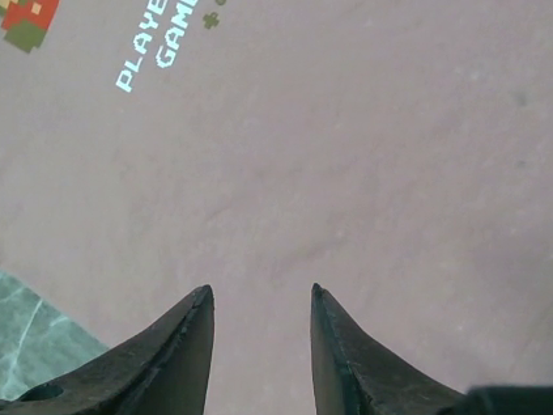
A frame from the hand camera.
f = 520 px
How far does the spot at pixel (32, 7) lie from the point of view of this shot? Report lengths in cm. The camera's distance to the spot at pixel (32, 7) comes out to 37.2 cm.
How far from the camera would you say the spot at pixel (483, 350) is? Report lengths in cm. The camera is separated from the spot at pixel (483, 350) by 26.6 cm.
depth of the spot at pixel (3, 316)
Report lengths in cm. From the viewpoint of this photo, the spot at pixel (3, 316) is 38.3 cm away.
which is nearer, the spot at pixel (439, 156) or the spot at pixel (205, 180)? Between the spot at pixel (205, 180) and the spot at pixel (439, 156), the nearer to the camera turns out to be the spot at pixel (439, 156).
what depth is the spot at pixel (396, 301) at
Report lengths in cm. The spot at pixel (396, 301) lies at roughly 28.2 cm from the camera.
